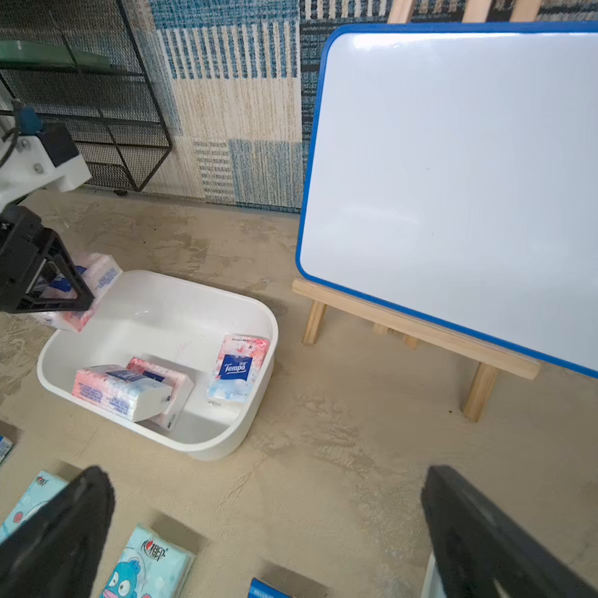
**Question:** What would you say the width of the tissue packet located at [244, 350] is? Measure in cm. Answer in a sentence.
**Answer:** Width-wise, the tissue packet located at [244, 350] comes in at 5.0cm.

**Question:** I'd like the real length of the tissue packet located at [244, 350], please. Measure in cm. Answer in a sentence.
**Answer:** End to end, the tissue packet located at [244, 350] spans about 7.8cm.

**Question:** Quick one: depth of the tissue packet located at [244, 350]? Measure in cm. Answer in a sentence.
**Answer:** The range from the camera to the tissue packet located at [244, 350] is 38.0cm.

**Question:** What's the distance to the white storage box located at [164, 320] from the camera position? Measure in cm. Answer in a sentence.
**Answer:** The distance from the camera to the white storage box located at [164, 320] is 45.8cm.

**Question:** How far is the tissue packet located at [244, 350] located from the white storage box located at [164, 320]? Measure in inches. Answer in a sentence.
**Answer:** The vector from the tissue packet located at [244, 350] to the white storage box located at [164, 320] has a length of 5.5in.

